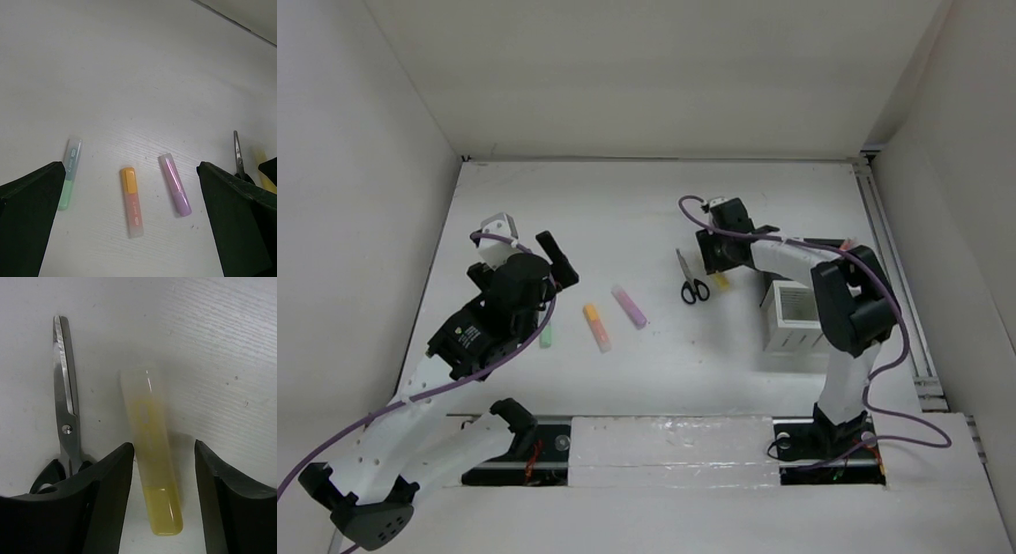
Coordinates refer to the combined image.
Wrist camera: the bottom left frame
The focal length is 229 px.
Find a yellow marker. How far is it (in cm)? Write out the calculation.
Position in the image: (150, 474)
Endpoints: (137, 369), (172, 535)
Size in the image = √((172 - 137)² + (535 - 369)²) = 170 px
True size ≈ 11.7 cm
Distance from the camera = focal length × true size / size in the image = 229 × 11.7 / 170 = 15.8 cm
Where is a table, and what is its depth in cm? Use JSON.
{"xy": [263, 363], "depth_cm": 14.5}
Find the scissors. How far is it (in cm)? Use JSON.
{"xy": [66, 405], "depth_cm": 15.1}
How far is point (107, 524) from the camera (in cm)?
9.0
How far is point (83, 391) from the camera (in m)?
0.151
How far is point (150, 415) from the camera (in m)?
0.146
